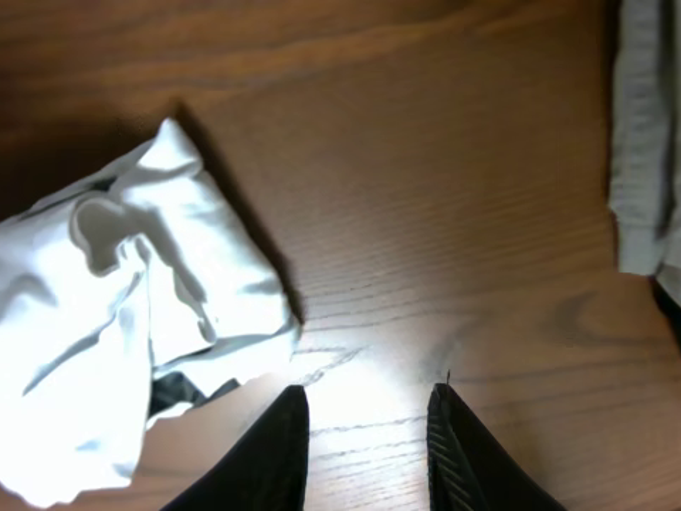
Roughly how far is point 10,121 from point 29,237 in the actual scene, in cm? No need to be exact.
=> About 9 cm.
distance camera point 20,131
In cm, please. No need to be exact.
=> It's roughly 29 cm from the lens.
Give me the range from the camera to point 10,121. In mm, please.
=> It's roughly 293 mm from the lens.
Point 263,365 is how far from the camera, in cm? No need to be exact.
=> 30 cm, roughly.
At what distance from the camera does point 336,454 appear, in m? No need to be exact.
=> Estimated at 0.34 m.
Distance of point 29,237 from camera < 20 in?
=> yes
